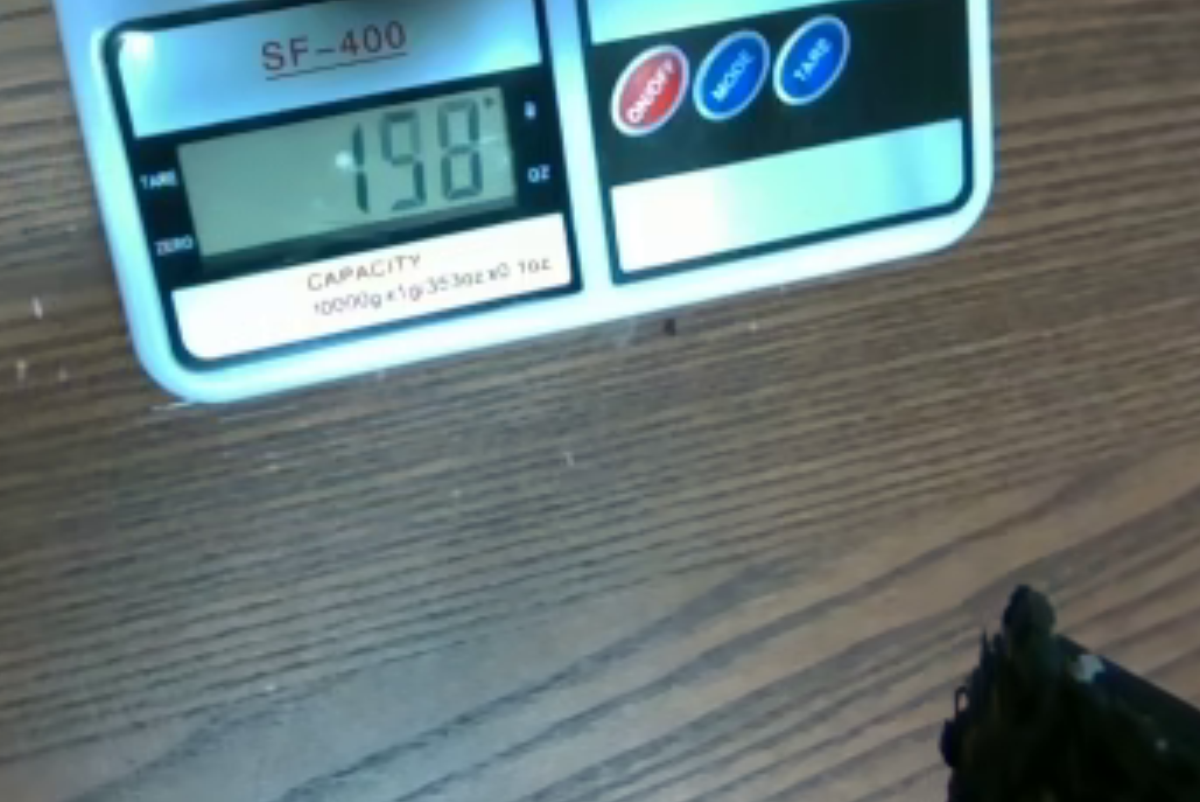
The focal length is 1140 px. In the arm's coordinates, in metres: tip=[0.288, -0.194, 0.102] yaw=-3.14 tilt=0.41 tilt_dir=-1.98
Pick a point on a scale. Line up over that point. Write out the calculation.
Scale: at (376, 173)
Spot straight below the gripper: (343, 414)
Error right in the picture: about 0.003 m
Error up in the picture: about 0.043 m
Picture right, in the arm's axes = (cos(yaw), sin(yaw)) = (cos(-3.14), sin(-3.14)) = (-1.000, -0.002)
Picture up, in the arm's axes = (-sin(yaw), cos(yaw)) = (0.002, -1.000)
Move = error right * picture right + error up * picture up = 0.003 * (-1.000, -0.002) + 0.043 * (0.002, -1.000) = (-0.003, -0.043) m
Goal = tip + move = (0.288, -0.194) + (-0.003, -0.043) = (0.285, -0.237) m
Length of the move = sqrt((-0.003)^2 + (-0.043)^2) = 0.043 m
Lined up to begin with (within 0.02 m)? 0.043 >= 0.02, so no
